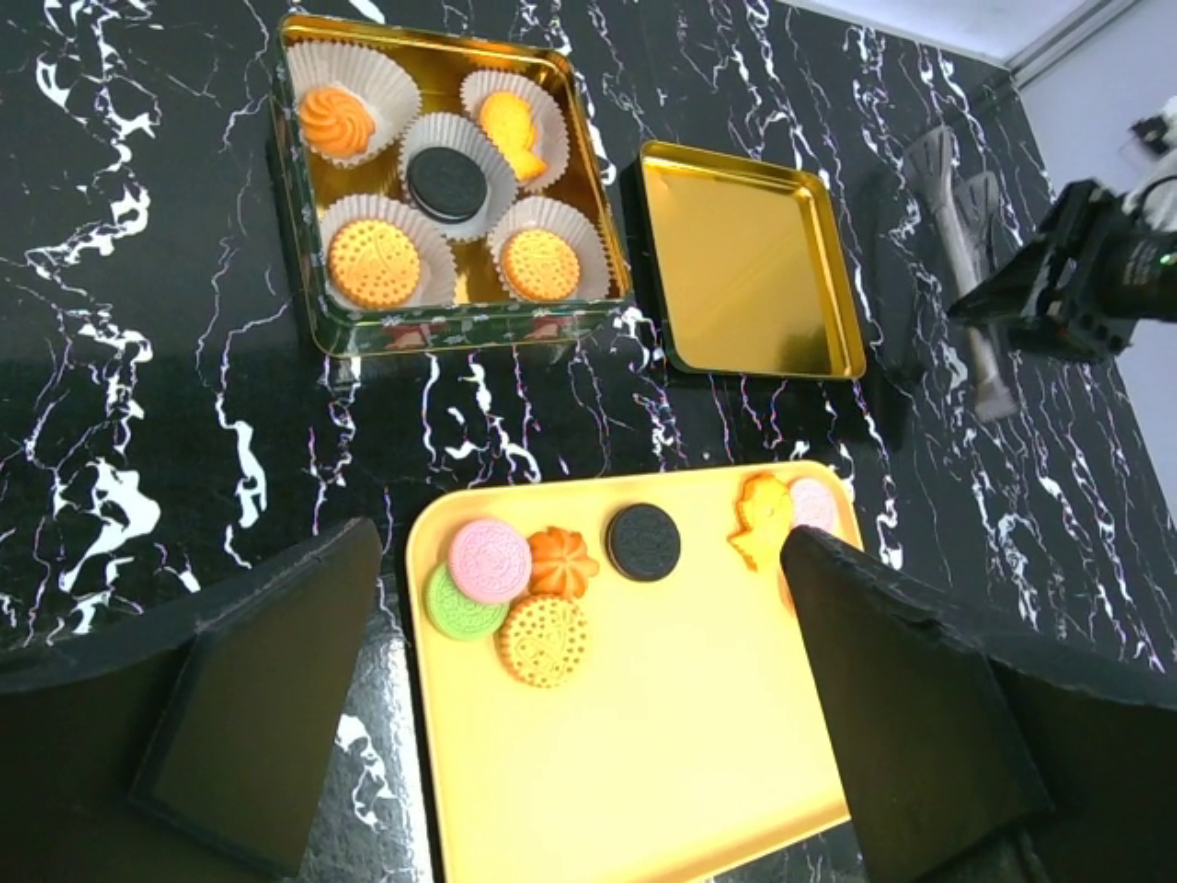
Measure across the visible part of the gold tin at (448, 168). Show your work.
Real span ≈ 18.2 cm
Edge pixels: (443, 36), (457, 349)
Span in the image = √((457 - 443)² + (349 - 36)²) = 313 px
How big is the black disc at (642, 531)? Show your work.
Real span ≈ 4.5 cm
Edge pixels: (642, 503), (642, 580)
Span in the image = 580 - 503 = 77 px
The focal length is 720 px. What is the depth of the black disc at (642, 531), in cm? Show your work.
Distance from the camera = focal length × real span / span in the image = 720 × 4.5 / 77 = 42.1 cm
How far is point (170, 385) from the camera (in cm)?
34.1
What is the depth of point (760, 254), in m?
0.54
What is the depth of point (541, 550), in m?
0.39
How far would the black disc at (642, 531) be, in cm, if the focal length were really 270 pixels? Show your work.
Distance from the camera = focal length × real span / span in the image = 270 × 4.5 / 77 = 15.8 cm
